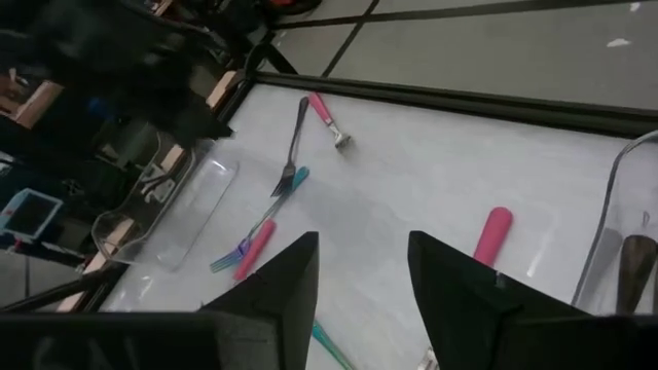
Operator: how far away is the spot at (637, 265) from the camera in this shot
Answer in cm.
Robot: approximately 23.7 cm
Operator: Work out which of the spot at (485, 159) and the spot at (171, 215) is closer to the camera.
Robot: the spot at (485, 159)
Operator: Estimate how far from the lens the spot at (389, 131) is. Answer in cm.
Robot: approximately 44.7 cm
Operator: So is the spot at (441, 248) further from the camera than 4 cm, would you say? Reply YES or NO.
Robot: YES
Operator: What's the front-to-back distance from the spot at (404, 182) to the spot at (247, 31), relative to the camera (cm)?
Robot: approximately 247.6 cm
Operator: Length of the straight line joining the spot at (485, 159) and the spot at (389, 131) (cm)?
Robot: approximately 13.8 cm
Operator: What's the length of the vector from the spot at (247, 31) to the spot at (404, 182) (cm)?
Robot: approximately 293.2 cm
